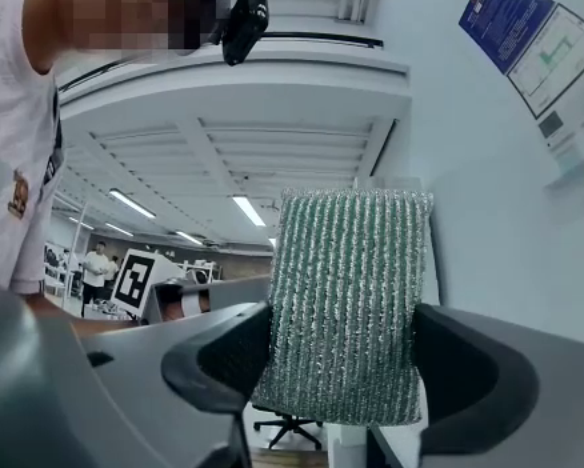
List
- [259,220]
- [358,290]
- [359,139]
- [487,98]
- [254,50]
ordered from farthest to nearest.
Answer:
[259,220]
[359,139]
[254,50]
[487,98]
[358,290]

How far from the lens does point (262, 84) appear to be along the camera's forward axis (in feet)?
3.964

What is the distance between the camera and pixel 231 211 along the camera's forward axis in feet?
12.415

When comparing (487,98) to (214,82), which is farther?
(214,82)

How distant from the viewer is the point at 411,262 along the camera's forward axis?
83 millimetres

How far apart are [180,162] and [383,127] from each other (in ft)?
8.157

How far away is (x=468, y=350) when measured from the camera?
4.5 cm

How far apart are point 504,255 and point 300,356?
0.748 meters

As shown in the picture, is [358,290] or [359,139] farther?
[359,139]

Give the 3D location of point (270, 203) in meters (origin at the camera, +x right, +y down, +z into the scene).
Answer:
(-0.388, -0.524, 3.502)

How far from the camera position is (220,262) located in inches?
229.72

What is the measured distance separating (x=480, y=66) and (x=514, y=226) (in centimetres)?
64.6

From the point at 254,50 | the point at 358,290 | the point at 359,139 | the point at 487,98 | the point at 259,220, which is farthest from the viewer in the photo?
the point at 259,220

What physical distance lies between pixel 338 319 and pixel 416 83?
1.597 m

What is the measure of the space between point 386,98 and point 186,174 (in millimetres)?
2730

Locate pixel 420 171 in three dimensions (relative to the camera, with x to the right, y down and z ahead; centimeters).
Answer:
(77.5, -37.3, 101.5)

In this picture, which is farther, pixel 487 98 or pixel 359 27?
pixel 359 27

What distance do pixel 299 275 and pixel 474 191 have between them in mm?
860

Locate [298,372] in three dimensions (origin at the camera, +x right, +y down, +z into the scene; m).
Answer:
(0.000, 0.066, 0.089)

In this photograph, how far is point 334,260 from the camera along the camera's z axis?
0.094 metres

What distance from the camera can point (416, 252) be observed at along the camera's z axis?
8.3 cm

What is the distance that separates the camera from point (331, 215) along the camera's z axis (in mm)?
96

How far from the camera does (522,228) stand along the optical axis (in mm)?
357
